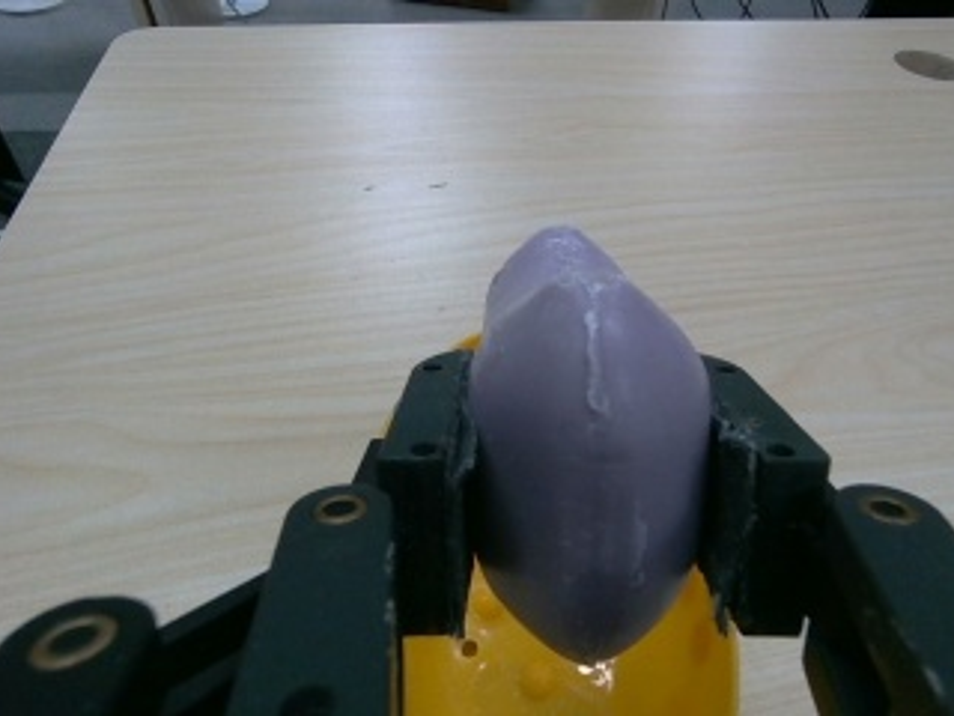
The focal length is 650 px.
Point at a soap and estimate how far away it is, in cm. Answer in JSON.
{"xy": [588, 386], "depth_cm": 7.2}
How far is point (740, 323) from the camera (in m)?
0.267
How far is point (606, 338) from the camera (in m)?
0.074
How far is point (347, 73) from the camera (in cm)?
39.7
